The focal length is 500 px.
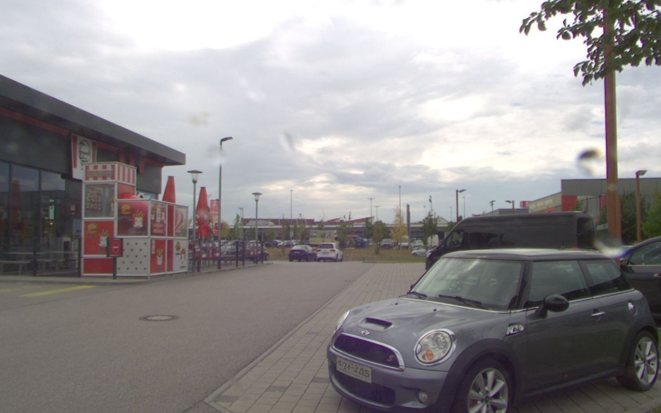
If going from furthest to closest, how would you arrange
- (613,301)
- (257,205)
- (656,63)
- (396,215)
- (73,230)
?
1. (396,215)
2. (257,205)
3. (73,230)
4. (613,301)
5. (656,63)

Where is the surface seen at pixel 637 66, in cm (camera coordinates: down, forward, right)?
(-95, 358, 216)

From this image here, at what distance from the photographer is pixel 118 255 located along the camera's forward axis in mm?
16207

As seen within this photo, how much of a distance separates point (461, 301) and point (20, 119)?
20.4 m

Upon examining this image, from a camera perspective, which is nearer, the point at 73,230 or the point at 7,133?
the point at 7,133

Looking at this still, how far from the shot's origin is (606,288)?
17.8 feet

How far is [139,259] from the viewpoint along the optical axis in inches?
639

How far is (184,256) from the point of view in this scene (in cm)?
1882

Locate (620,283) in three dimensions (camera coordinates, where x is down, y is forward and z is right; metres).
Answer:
(0.79, 5.37, 3.08)

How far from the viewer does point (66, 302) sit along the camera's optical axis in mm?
10907

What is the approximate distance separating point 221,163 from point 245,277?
20.7 feet

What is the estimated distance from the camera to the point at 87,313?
9467 mm

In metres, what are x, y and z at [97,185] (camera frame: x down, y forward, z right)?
(-0.70, 17.27, -8.17)

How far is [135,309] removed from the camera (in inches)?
406

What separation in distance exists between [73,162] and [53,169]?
1.23 m

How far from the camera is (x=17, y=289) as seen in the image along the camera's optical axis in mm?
13072

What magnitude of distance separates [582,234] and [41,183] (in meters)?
21.2

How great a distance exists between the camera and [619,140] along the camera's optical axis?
8.40 m

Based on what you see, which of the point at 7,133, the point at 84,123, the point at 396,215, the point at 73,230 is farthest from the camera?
the point at 396,215

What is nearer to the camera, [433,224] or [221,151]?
[221,151]

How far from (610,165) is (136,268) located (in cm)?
1375

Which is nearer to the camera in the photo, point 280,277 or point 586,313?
point 586,313

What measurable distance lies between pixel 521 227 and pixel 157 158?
2042 centimetres
